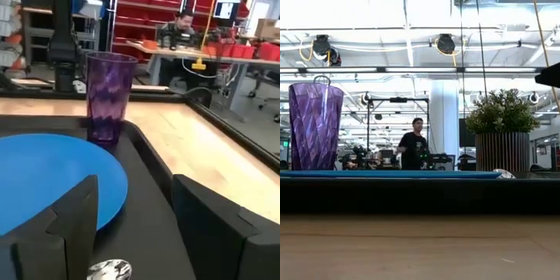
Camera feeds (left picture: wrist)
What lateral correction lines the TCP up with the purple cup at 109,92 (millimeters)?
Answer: left by 13
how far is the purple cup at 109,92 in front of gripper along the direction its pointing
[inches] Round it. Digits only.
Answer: 13
